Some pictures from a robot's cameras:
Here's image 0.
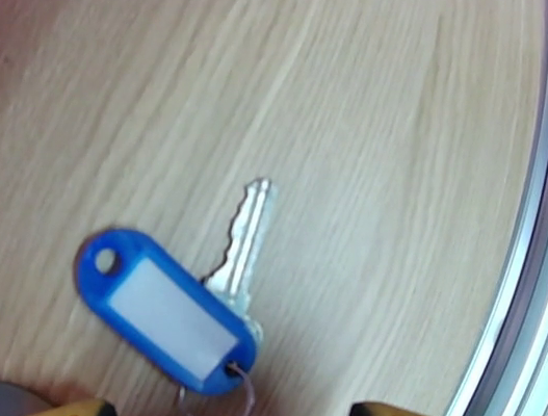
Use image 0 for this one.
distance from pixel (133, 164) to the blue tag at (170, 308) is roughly 1.3 inches
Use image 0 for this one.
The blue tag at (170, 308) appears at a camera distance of 3.7 inches.
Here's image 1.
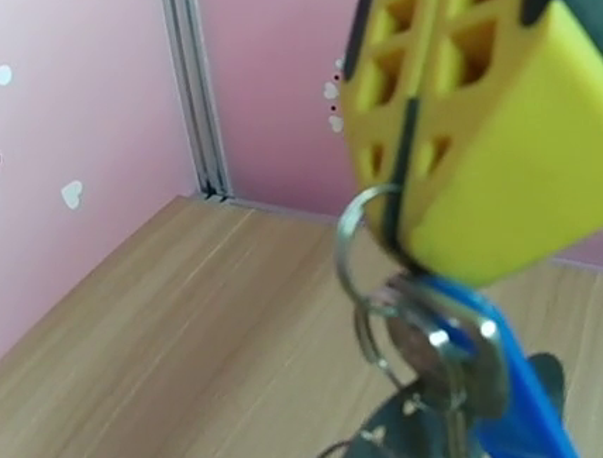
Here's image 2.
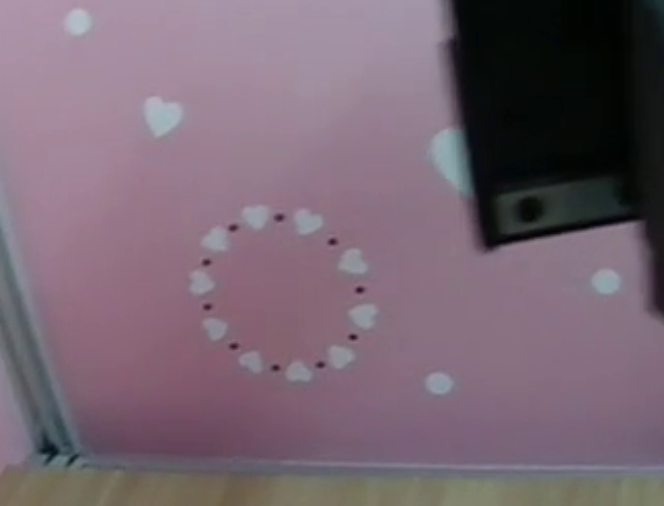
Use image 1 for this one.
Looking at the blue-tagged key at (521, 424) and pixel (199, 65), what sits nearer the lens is the blue-tagged key at (521, 424).
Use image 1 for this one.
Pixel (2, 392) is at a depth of 22.7 inches.
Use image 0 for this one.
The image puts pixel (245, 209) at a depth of 4.1 inches.
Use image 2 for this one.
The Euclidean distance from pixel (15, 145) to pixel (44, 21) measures 4.8 inches.
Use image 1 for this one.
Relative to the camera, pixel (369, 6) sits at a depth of 4.2 inches.
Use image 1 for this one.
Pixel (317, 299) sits 24.9 inches from the camera.
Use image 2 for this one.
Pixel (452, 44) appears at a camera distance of 5.1 inches.
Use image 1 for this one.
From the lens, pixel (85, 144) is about 28.1 inches away.
